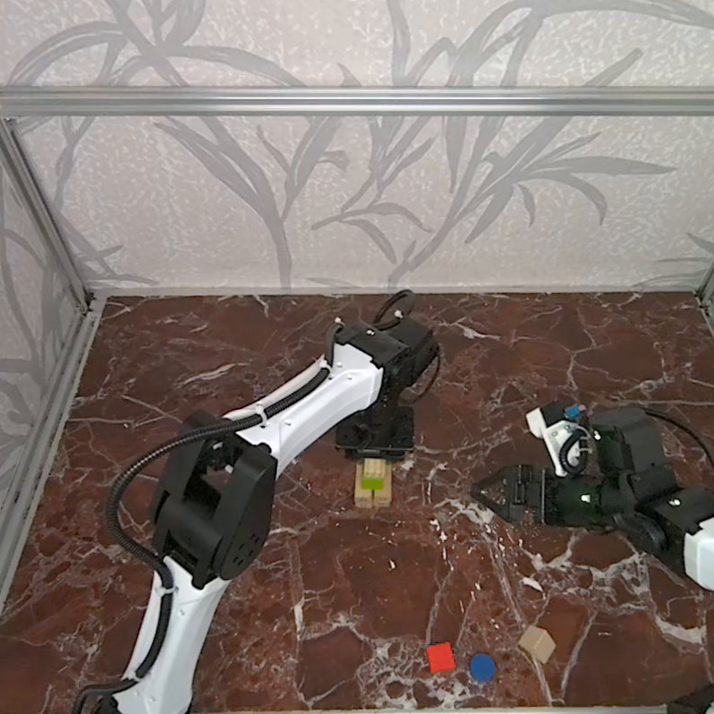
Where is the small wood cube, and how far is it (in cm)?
(539, 643), 82.6 cm
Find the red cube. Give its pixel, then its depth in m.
(439, 656), 0.826 m
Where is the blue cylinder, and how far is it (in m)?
(482, 666), 0.824 m
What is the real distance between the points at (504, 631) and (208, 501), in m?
0.480
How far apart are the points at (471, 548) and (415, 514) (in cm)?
9.2
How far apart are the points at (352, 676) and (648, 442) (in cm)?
46.0
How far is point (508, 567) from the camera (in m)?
0.906
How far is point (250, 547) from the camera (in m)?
0.577
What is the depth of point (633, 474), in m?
0.663
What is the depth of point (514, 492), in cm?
74.2
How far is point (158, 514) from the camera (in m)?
0.580
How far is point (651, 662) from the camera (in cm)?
82.9
